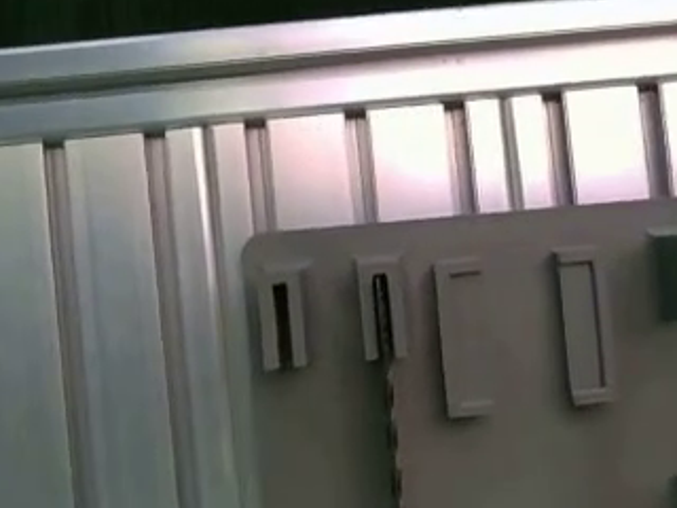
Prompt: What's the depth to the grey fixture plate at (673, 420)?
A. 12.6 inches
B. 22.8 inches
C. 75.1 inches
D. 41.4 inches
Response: A

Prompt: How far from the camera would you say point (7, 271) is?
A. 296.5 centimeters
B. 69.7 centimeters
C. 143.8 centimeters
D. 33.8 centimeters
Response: D

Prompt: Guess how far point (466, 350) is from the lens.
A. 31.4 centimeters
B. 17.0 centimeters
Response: A

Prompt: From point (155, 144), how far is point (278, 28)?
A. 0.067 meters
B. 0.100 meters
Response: A

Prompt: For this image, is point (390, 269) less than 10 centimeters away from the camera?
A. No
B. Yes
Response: A

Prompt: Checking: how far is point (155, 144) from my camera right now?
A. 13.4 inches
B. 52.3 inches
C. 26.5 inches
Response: A

